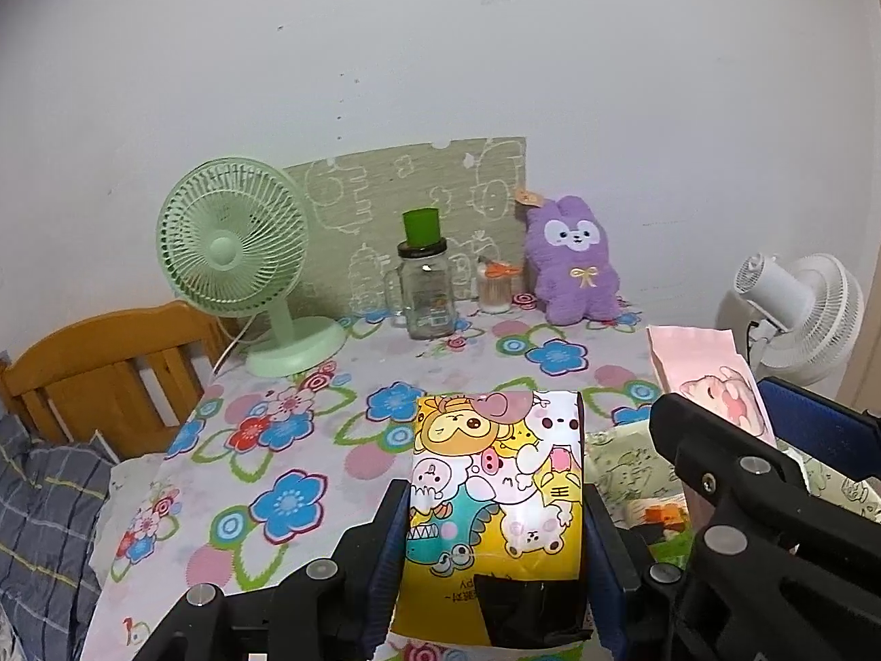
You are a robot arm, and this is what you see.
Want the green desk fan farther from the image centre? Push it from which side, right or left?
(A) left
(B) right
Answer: B
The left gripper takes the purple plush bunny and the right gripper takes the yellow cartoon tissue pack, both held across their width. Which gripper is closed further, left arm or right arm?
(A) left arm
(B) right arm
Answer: B
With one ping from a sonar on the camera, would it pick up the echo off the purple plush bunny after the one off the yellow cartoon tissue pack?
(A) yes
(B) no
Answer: A
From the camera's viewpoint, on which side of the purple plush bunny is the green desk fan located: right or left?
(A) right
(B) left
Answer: B
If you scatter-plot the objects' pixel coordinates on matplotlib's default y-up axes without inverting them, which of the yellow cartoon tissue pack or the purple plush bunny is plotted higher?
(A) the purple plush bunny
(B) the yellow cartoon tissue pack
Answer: B
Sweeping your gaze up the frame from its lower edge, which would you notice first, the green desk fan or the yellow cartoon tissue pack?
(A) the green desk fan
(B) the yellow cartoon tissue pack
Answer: B
